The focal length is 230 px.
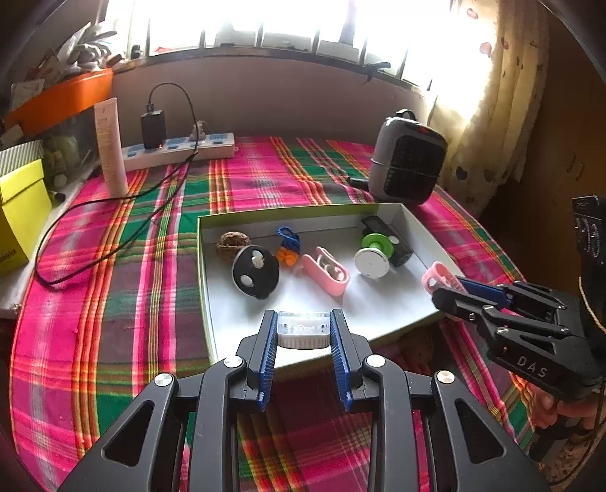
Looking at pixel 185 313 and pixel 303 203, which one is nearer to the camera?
pixel 185 313

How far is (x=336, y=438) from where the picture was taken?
4.78 inches

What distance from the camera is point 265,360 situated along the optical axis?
8.2cm

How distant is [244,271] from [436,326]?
0.188 m

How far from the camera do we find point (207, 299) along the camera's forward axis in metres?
0.170

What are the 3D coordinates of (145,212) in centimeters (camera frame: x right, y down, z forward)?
(-19.9, -5.7, 24.2)

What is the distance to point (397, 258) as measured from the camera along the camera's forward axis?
22.9cm

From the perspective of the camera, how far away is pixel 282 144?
0.457 metres

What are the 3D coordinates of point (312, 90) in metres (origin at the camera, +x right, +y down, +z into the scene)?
(0.024, -0.422, 0.482)

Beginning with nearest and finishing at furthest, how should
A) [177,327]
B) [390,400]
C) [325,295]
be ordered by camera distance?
[390,400]
[177,327]
[325,295]

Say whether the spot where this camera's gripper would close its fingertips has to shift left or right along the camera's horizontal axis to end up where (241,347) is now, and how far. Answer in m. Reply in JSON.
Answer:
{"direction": "left", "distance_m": 0.025}

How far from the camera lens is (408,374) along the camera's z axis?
7.3cm

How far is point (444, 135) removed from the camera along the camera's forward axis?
602 millimetres

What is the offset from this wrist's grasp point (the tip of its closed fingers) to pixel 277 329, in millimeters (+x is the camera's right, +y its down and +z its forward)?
(-12, 0, -22)

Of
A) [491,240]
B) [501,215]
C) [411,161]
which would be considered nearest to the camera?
[411,161]

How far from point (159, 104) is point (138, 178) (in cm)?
25.5

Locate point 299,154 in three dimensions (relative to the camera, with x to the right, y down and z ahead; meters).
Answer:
(-0.008, -0.199, 0.424)

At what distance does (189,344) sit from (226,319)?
0.115 feet

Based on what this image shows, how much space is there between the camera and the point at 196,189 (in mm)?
288

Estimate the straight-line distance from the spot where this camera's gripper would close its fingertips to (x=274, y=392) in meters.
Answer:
0.062

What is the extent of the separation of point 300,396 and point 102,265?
227 mm

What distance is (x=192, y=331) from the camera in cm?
15.9

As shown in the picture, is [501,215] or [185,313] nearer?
[185,313]

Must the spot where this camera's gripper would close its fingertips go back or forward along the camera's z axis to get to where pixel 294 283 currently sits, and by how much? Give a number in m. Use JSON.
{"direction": "forward", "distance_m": 0.076}

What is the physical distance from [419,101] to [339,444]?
84.7cm

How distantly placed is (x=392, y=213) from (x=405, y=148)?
0.318ft

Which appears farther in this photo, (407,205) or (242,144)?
(242,144)
